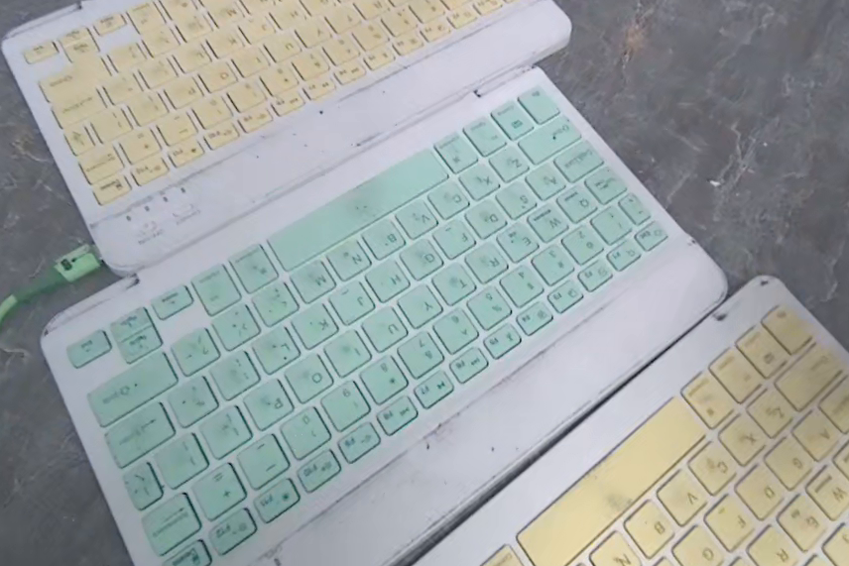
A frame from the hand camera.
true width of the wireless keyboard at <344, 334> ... 146 mm
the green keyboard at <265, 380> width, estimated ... 97 mm
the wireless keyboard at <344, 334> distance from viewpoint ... 268 mm
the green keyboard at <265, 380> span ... 232 mm
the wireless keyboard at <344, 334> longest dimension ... 243 mm
